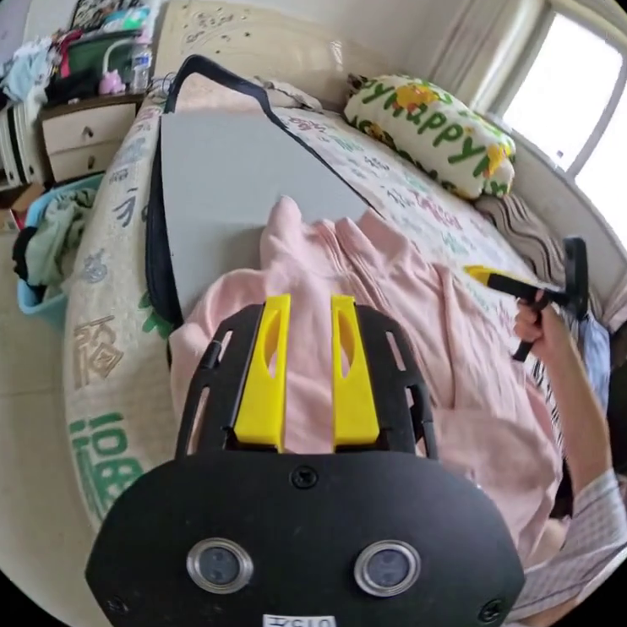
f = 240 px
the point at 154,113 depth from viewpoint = 27.5 inches
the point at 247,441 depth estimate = 2.6 inches
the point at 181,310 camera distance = 12.2 inches
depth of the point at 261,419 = 2.7 inches
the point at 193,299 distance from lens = 12.8 inches
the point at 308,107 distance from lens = 52.2 inches
